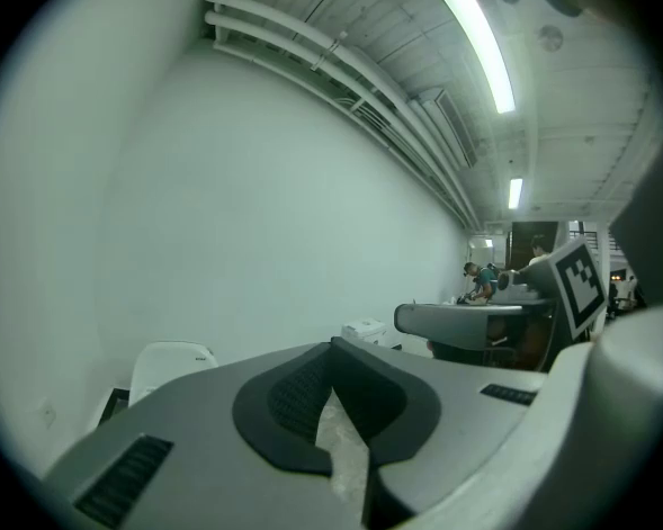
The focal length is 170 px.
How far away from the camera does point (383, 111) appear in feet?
3.494

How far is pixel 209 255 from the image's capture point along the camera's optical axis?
770 mm

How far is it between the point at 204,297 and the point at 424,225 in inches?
96.09

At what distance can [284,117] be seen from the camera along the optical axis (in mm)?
907

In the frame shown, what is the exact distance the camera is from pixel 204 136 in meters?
0.657

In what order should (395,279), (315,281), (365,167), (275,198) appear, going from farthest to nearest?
(395,279)
(365,167)
(315,281)
(275,198)

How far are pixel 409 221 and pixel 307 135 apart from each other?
4.586 ft

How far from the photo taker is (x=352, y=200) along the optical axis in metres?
1.307

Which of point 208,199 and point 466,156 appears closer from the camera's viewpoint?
point 208,199

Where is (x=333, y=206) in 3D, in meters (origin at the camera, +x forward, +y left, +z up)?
(1.207, -0.018, 0.433)

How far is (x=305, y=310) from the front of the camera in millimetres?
1136

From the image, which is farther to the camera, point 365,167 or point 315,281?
point 365,167

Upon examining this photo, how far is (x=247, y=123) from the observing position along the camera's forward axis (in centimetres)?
78.0

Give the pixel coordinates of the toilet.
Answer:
[168,365]

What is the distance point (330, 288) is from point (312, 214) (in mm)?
550

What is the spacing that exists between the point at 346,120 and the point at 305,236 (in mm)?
1123

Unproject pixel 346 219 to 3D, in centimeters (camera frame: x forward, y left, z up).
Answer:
(128.2, -11.4, 35.0)

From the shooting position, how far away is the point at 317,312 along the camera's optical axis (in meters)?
1.195
